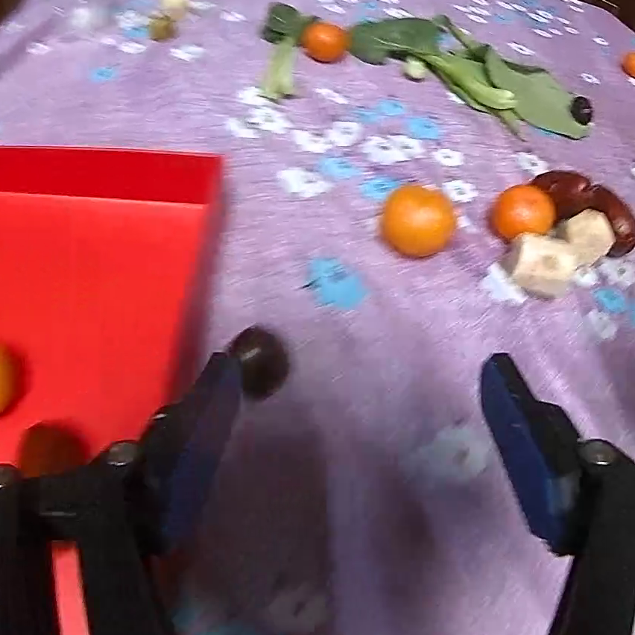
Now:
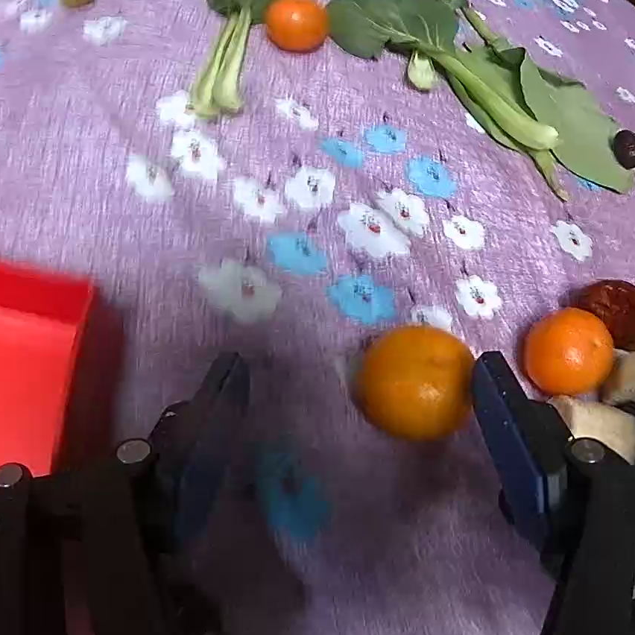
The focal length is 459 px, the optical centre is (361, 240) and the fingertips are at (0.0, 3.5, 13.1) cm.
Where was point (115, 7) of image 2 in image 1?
[193, 39]
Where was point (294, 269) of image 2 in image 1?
[338, 175]
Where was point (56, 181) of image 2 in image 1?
[176, 136]
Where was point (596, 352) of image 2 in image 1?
[541, 209]
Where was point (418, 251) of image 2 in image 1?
[417, 165]
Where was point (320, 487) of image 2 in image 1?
[359, 280]
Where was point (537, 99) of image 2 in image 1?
[500, 76]
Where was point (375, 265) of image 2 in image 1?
[389, 169]
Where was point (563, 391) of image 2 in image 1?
[517, 232]
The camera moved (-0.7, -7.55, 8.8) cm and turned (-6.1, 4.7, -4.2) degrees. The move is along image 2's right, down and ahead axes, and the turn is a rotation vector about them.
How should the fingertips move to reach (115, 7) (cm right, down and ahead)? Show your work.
In image 1: (193, 39)
Lens distortion: too large to triangulate
Depth by eye ≈ 22.1 cm
Right of the camera ≈ -14.7 cm
Down from the camera ≈ -14.0 cm
Offset = (right, down, depth) - fingertips = (-14.7, -14.0, 22.1) - (0.0, 3.5, 13.1) = (-14.7, -17.5, 9.0) cm
Between the fingers? no
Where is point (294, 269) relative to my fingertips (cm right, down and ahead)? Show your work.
In image 1: (338, 175)
Lens distortion: small
Without the rotation = (338, 175) rotated by (6.1, -4.7, 4.2) degrees = (306, 121)
Disparity in y = 121 - 269 = -148 px
Pixels from centre = 121 - 240 = -119 px
Depth = (focal length · move down - pixels from centre · move ahead) / disparity = (459 · (-7.55) - (-119) · 8.8) / (-148) = (-3465.45 - (-1047.2)) / (-148) = -2418.25 / (-148) = 16.3 cm
Right of the camera = (x - centre x) · depth / focal length = (294 - 361) · 16.3 / 459 = -2.4 cm
Down from the camera = (y - centre y) · depth / focal length = (269 - 240) · 16.3 / 459 = 1.0 cm
Offset = (right, down, depth) - fingertips = (-2.4, 1.0, 16.3) - (0.0, 3.5, 13.1) = (-2.4, -2.5, 3.2) cm
Between the fingers? no
